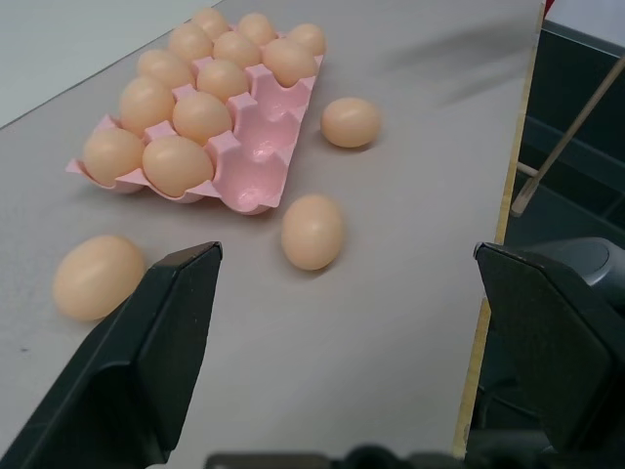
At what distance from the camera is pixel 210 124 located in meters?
0.256

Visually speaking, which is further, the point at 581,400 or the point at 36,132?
the point at 36,132

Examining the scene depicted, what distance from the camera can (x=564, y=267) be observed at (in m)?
0.079

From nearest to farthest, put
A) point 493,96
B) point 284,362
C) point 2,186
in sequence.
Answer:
point 284,362
point 2,186
point 493,96

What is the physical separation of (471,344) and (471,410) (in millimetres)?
36

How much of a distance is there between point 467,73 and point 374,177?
20.4 cm

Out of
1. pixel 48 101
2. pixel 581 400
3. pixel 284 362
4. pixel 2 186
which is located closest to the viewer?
pixel 581 400

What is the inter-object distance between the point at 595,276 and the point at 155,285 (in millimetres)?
424

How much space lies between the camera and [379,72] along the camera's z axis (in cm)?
38.8

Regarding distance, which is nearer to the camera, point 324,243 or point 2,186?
point 324,243

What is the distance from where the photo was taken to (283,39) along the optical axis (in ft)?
1.045

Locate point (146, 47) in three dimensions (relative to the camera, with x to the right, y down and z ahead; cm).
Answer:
(-16.9, -19.4, 39.0)

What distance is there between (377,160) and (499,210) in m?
0.098

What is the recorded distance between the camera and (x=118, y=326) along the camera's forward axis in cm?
6.4

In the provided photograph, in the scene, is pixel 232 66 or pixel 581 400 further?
pixel 232 66

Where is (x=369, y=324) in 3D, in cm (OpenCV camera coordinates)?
(3.2, 4.9, 21.4)

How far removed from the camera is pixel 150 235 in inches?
9.39

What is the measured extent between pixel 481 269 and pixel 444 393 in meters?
0.119

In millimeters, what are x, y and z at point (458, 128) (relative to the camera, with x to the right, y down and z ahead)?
(130, -96, 339)

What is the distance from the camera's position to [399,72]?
391 millimetres

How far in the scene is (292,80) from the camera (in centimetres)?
31.4

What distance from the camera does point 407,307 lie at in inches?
8.81

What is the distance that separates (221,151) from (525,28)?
1.509 feet
